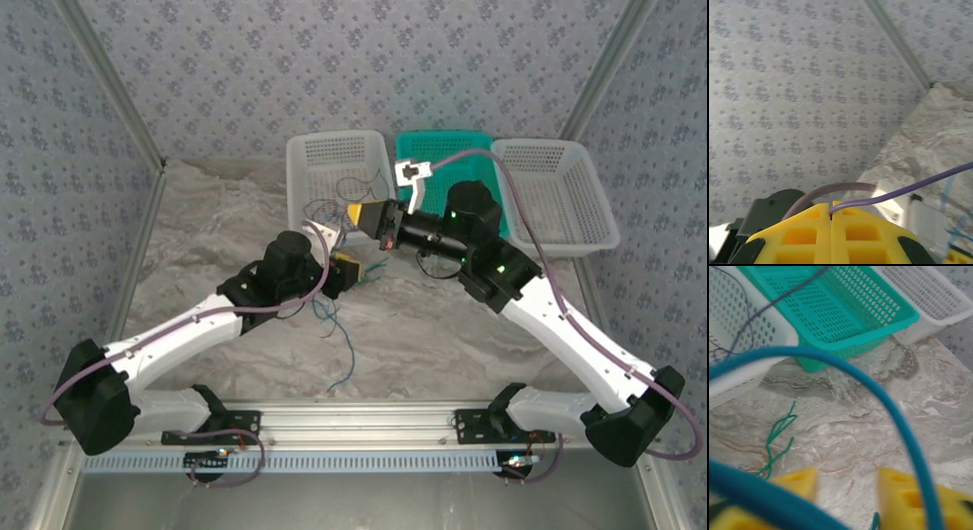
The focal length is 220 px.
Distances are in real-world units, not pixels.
* **the point at (741, 72)–the point at (774, 148) distance:** 247 mm
* **Euclidean distance the point at (923, 21) to the point at (777, 225):** 753 mm
* **the point at (864, 160) ↔ the point at (820, 147) distance:** 194 mm
* **the point at (923, 21) distance from viewpoint:** 668 mm
* **depth order the point at (820, 147) vs the point at (777, 225) - farther:** the point at (820, 147)
* **the point at (741, 72) z-depth:** 601 mm
* **farther of the point at (864, 160) and the point at (774, 148):** the point at (864, 160)
